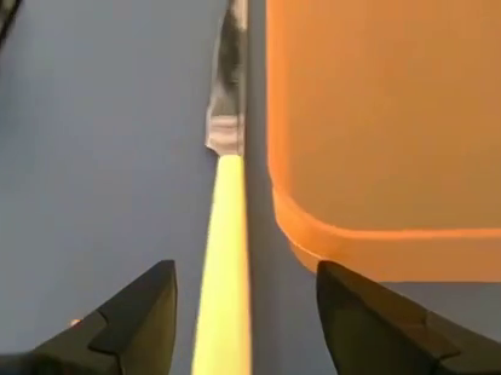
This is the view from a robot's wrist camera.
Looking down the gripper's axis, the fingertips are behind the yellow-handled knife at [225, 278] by 25 mm.
